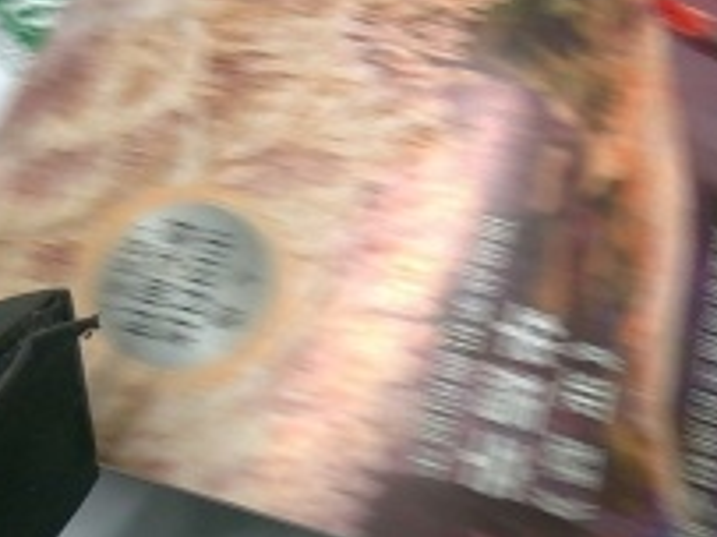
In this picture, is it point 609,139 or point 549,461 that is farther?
point 609,139

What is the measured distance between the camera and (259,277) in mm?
104

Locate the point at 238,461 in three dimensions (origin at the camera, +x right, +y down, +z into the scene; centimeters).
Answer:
(-1.4, 2.4, 9.3)

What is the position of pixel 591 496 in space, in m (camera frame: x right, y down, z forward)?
(0.029, 0.028, 0.091)

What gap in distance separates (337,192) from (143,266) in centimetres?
2.8

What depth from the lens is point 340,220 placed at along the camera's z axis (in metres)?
0.107

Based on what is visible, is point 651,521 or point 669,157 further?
point 669,157

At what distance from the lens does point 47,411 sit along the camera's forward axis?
76 mm

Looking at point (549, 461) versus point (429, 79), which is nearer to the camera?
point (549, 461)

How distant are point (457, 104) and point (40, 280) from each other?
6.4cm

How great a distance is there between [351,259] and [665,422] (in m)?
0.047

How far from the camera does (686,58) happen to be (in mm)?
123

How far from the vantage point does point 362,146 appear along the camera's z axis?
11.3 cm

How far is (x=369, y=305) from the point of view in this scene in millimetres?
102

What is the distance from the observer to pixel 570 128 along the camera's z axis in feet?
0.377

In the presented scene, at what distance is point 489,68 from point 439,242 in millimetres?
32

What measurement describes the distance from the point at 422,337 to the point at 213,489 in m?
0.032

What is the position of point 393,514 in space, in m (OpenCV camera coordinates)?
(0.004, 0.029, 0.090)

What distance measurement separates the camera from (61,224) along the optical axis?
4.28 inches

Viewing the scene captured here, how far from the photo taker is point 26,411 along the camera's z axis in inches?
2.89
